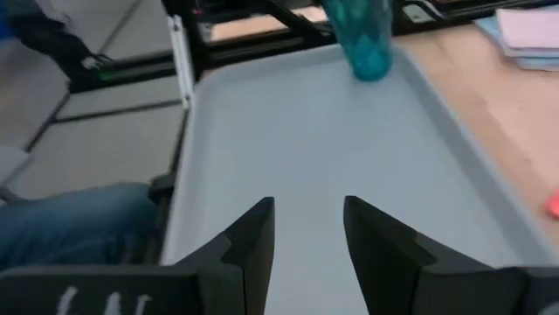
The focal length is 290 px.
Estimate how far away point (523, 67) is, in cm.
40.1
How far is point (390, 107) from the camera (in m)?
0.40
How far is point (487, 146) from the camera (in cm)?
33.5
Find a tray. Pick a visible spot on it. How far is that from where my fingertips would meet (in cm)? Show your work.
Where the fingertips would meet: at (308, 208), depth ≈ 10.9 cm
Tray: at (307, 136), depth ≈ 39.7 cm
Forward = object depth - fingertip depth = 39.7 - 10.9 = 28.8 cm
Right of the fingertips ≈ 2.7 cm
Down from the fingertips ≈ -5.1 cm
Straight-line distance = sqrt(forward^2 + right^2 + down^2) = sqrt(28.8^2 + 2.7^2 + (-5.1)^2) = 29.4 cm
